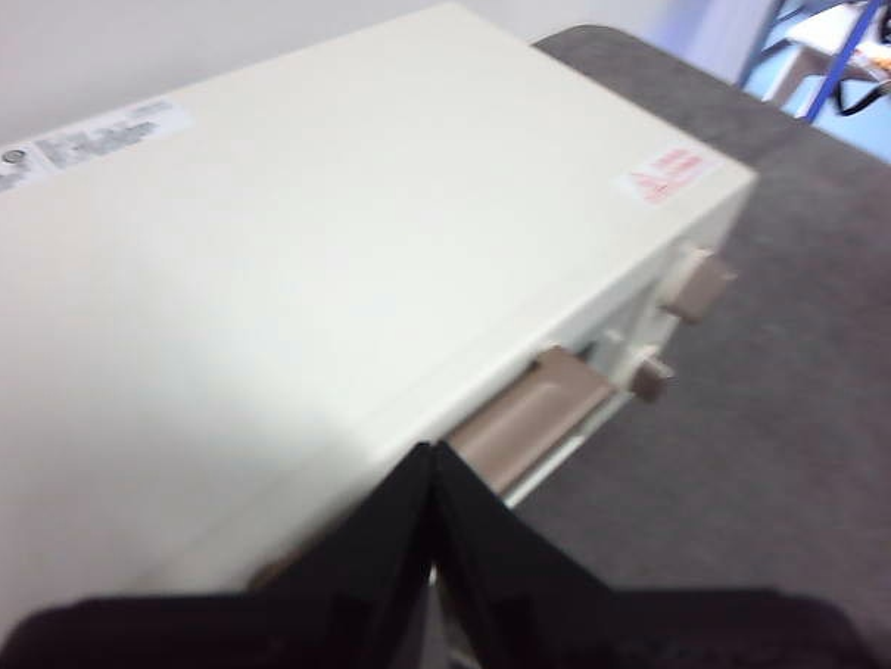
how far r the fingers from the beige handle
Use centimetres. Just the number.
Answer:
10
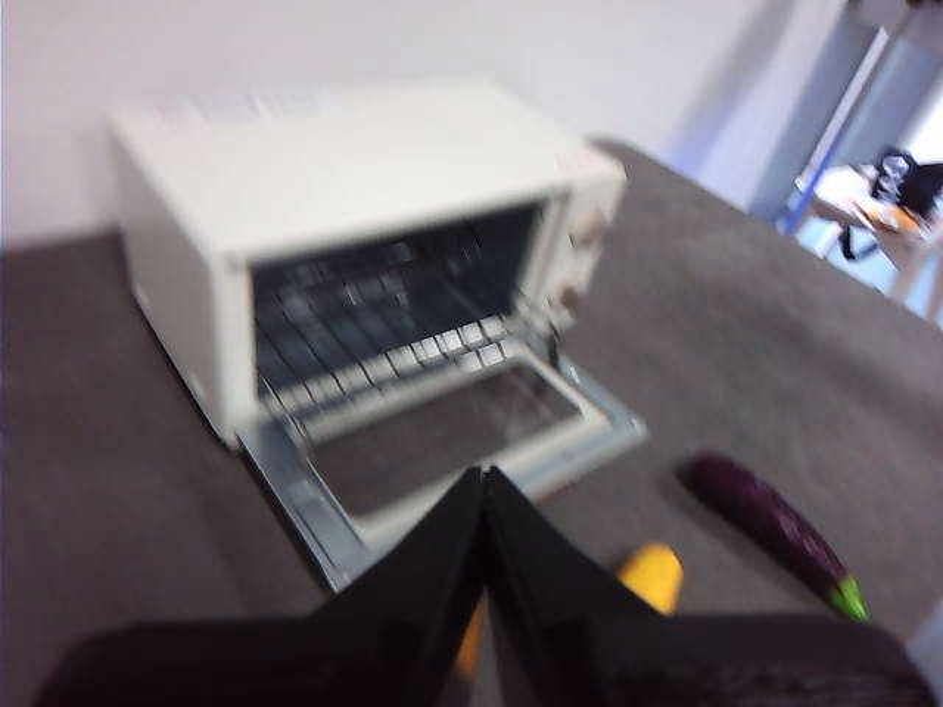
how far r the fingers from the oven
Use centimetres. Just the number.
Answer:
34
